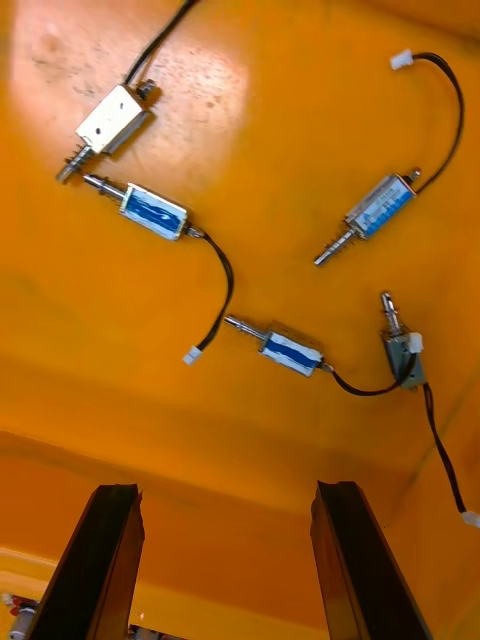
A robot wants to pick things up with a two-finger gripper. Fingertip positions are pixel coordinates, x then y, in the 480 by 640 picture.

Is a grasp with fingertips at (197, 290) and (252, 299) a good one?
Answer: Yes

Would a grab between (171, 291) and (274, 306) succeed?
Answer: Yes

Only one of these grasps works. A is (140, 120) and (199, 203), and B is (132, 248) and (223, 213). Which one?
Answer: B

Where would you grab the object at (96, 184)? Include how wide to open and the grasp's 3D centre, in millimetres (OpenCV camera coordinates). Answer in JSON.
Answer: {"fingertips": [[123, 69], [136, 243]], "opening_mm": 77, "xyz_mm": [-47, -70, 184]}

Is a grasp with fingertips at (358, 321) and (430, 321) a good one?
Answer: Yes

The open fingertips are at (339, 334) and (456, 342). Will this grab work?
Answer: Yes

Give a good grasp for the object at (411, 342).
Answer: [[358, 338], [434, 334]]

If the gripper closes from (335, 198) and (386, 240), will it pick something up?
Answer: Yes

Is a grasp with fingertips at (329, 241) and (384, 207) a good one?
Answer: No

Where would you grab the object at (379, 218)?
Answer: [[331, 197], [378, 249]]

